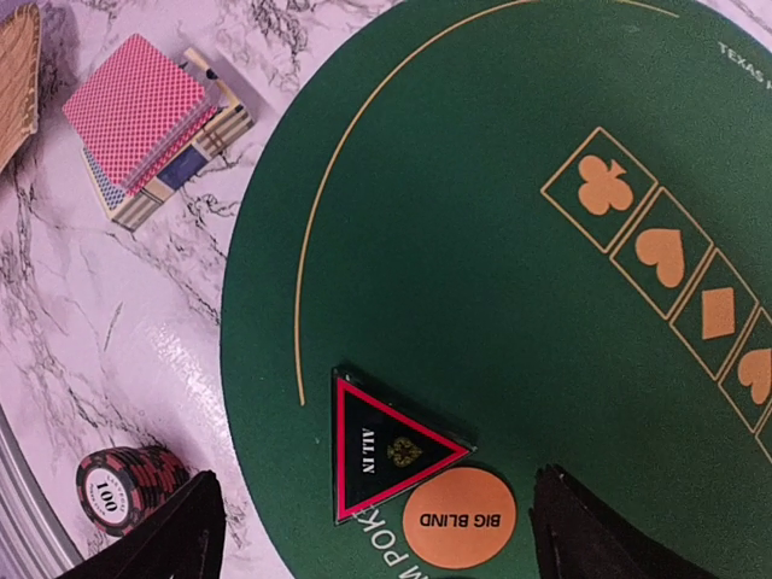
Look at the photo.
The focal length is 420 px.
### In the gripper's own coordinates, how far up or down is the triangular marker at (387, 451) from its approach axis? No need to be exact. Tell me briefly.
You'd move 0.04 metres down.

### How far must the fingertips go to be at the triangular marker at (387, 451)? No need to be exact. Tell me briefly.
I estimate 0.07 metres.

